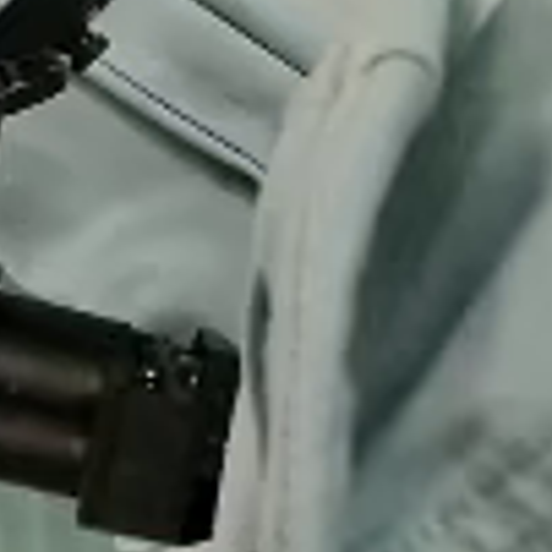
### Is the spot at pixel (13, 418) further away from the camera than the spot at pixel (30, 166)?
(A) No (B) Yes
(A)

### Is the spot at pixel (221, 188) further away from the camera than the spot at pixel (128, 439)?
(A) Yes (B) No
(A)

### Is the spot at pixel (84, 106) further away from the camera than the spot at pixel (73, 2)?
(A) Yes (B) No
(A)

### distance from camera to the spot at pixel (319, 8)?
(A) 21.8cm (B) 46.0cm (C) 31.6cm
(B)

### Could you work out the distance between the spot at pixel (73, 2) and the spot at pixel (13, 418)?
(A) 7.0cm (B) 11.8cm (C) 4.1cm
(B)

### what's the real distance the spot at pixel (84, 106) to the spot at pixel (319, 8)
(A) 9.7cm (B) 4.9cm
(A)

